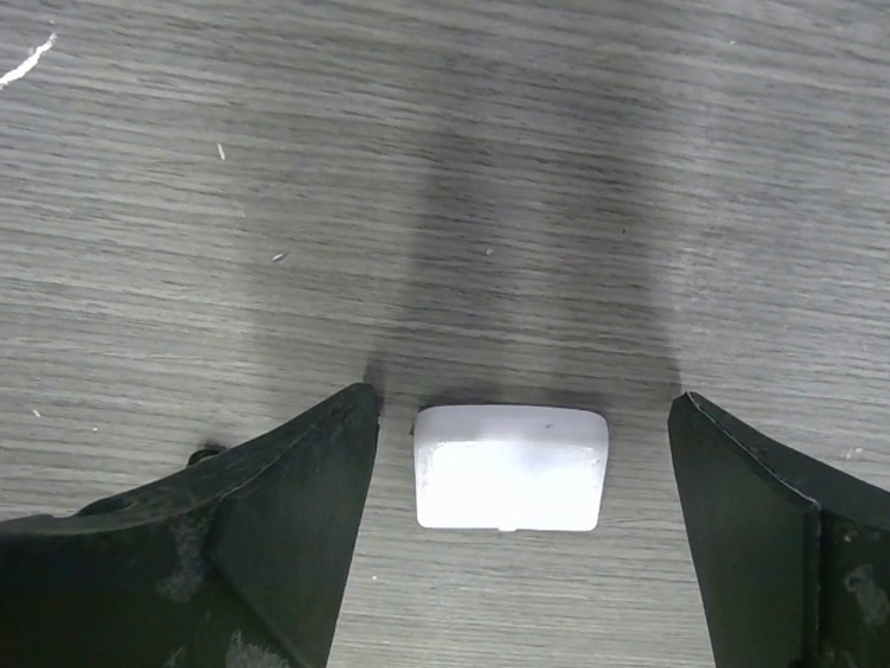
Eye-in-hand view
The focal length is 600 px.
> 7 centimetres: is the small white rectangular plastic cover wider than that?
no
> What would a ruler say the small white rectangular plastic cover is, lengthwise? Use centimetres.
~4.9 centimetres
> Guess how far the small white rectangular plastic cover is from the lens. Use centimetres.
~15.1 centimetres
